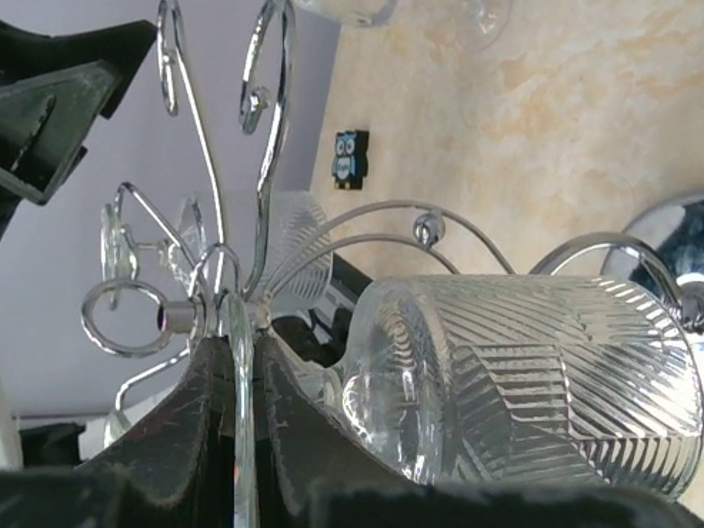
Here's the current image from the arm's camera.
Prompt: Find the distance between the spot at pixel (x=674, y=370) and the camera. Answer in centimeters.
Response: That's 16.4 centimeters.

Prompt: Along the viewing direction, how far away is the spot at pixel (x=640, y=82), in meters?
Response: About 0.451 meters.

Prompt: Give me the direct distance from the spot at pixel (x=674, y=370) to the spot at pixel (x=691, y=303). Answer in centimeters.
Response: Close to 25.3 centimeters.

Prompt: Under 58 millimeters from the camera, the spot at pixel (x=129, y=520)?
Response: Yes.

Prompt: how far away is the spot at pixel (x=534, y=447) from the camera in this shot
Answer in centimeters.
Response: I'd estimate 15.4 centimeters.

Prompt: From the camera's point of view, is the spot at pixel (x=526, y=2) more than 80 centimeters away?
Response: No.

